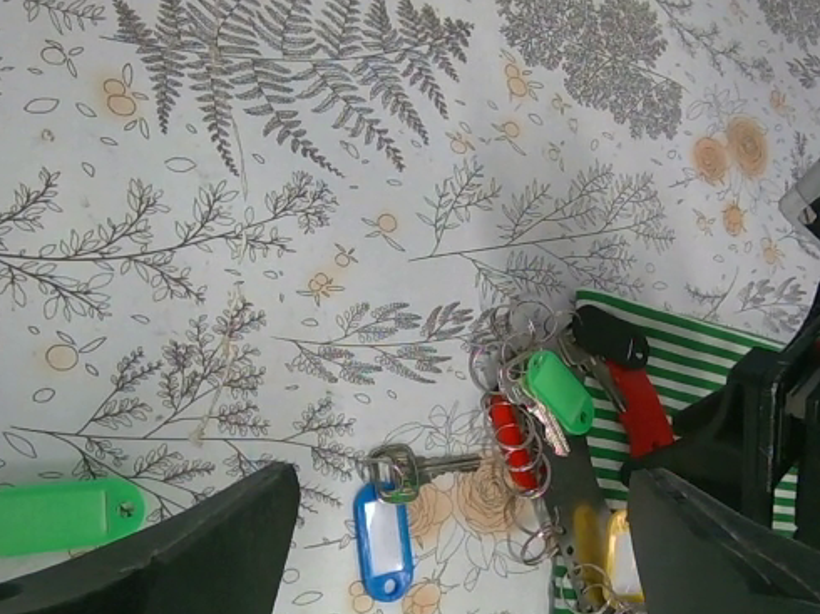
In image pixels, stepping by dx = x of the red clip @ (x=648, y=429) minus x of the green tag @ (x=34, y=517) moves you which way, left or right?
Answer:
right
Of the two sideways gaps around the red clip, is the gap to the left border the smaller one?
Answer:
no
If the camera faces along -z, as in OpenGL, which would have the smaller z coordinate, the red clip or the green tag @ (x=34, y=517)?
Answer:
the red clip
